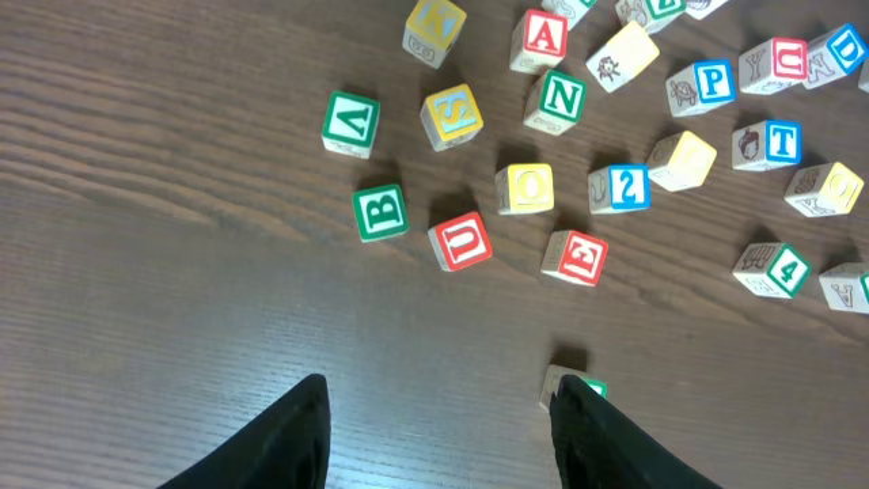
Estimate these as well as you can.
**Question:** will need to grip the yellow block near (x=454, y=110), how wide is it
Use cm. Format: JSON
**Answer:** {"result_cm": 2.9}

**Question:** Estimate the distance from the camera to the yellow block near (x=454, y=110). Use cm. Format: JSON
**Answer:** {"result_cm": 27.8}

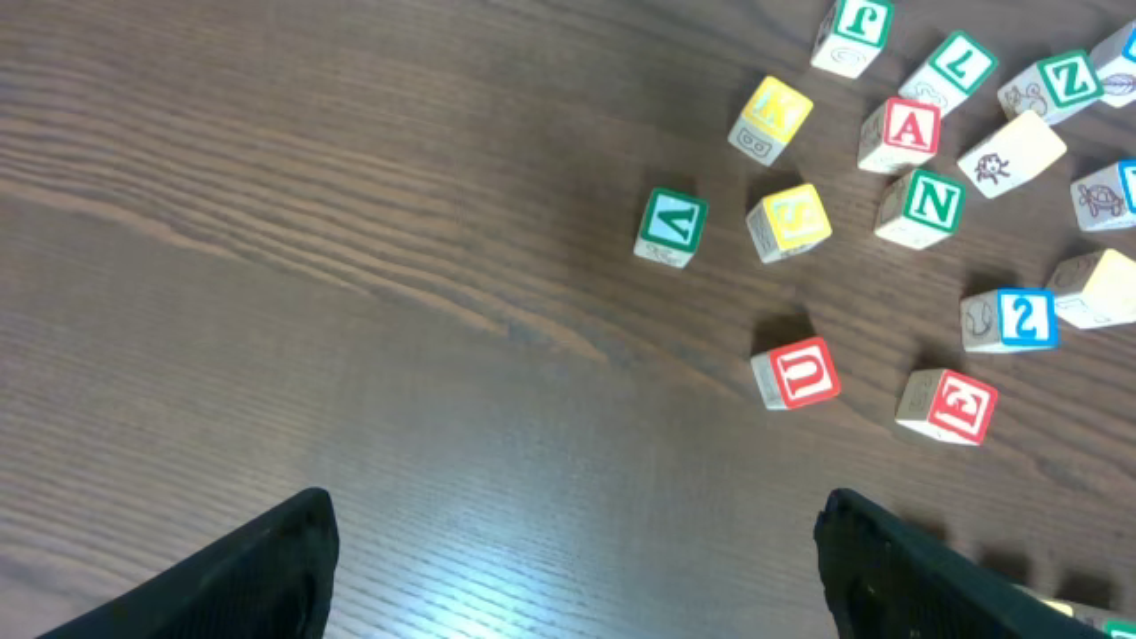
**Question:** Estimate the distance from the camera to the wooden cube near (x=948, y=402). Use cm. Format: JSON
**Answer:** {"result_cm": 28.6}

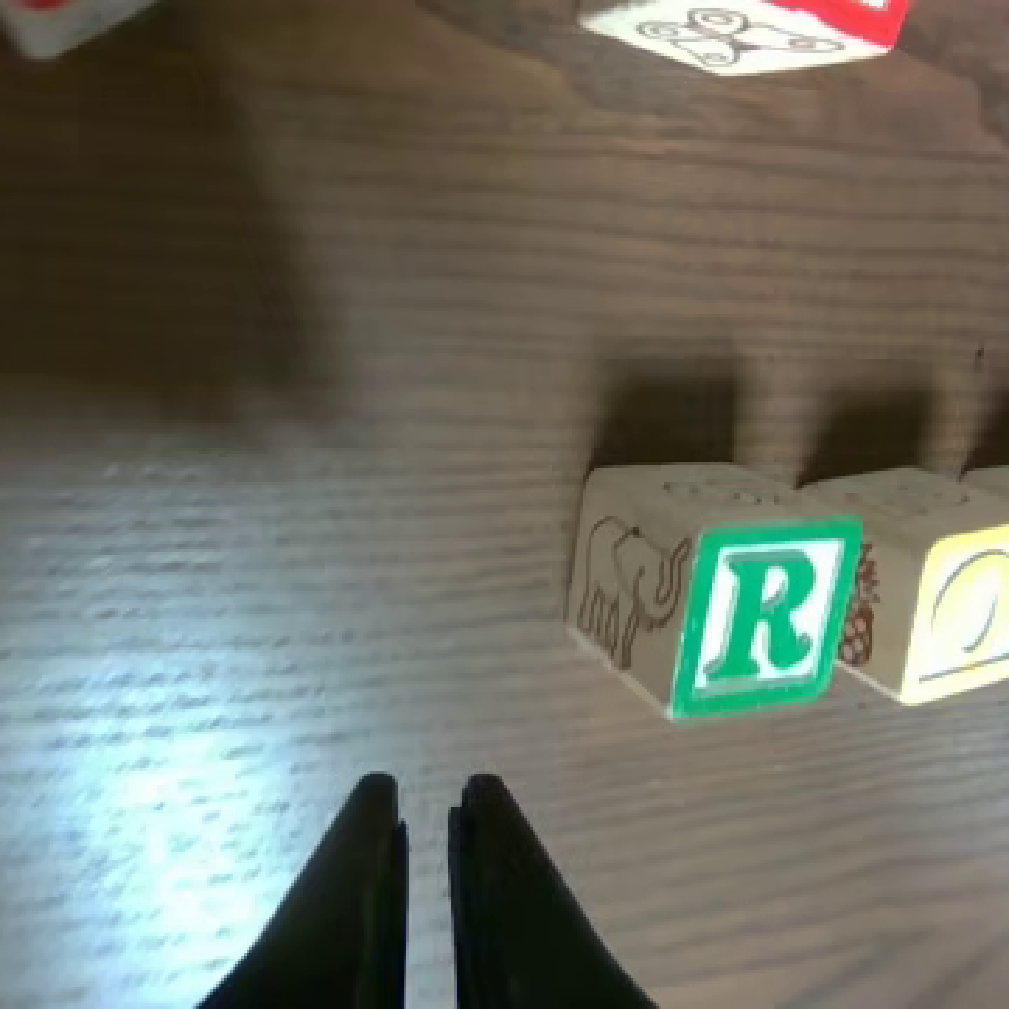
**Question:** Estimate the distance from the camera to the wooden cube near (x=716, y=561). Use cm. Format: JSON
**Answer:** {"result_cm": 12.4}

